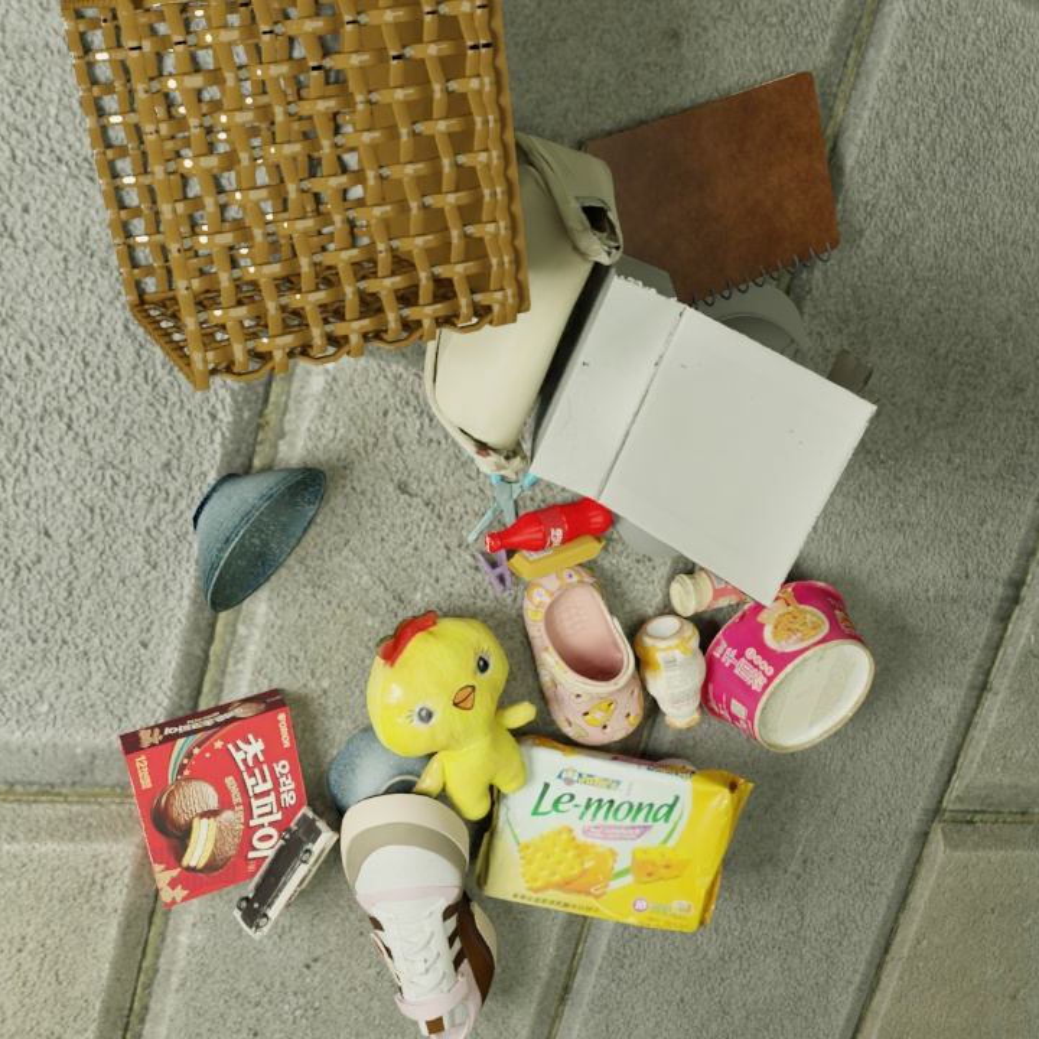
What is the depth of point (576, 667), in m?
1.173
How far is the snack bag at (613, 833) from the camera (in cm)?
125.0
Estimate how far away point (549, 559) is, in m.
1.170
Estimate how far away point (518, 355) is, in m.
0.939
